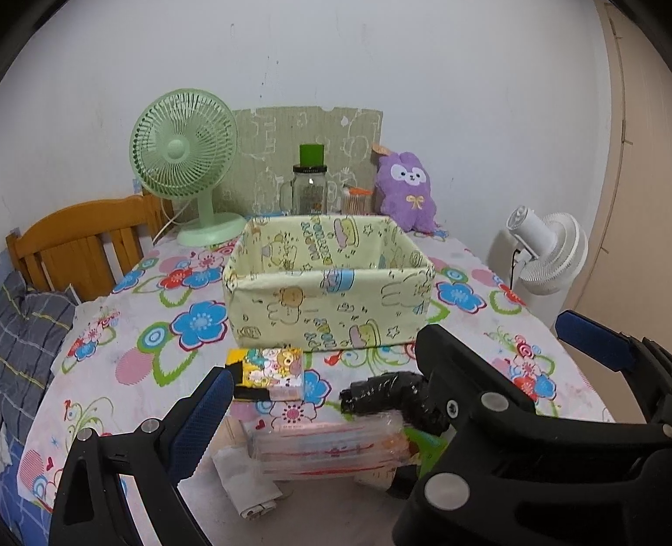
Of the point at <403, 333> and the point at <485, 491>, the shallower in depth is the point at <485, 491>.
The camera's distance to the point at <370, 243> comes out to 37.4 cm.
Between the point at <325, 356> and the point at <323, 285>, the one lying at greater depth is the point at <325, 356>.
The point at <380, 360> and the point at <325, 356> sit about 5.7 cm from each other.
Seen from the camera, the point at <380, 360> lies at a depth of 26.5 cm.
The camera's distance to the point at <164, 124> comes out to 33.8 cm.
